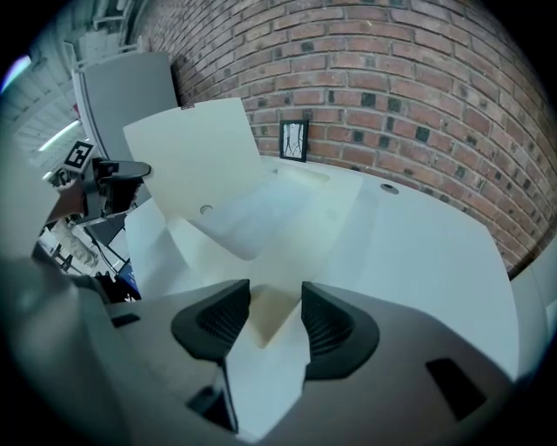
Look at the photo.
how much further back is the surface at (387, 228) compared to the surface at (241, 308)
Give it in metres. Roughly 0.12 m
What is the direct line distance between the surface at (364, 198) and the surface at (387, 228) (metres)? Roughly 0.10 m
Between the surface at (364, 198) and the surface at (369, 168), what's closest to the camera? The surface at (364, 198)
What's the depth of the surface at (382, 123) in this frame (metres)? Roughly 0.28 m
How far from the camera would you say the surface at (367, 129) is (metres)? Roughly 0.31 m
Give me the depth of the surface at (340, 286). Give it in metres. Roughly 0.16 m
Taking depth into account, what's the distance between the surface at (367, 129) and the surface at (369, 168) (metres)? Roughly 0.13 m
